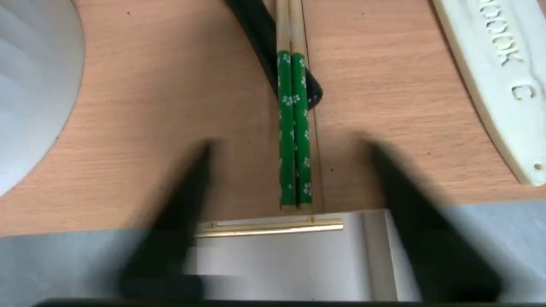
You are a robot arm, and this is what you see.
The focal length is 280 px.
**Compared with the chopsticks @ column 291, row 119, is point column 374, row 83 farther from the camera? (Y/N)**
Y

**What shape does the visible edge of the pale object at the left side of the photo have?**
Curved, like part of a circle

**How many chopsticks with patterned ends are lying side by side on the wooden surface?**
There are two chopsticks with patterned ends.

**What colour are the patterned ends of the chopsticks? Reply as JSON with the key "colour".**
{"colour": "green"}

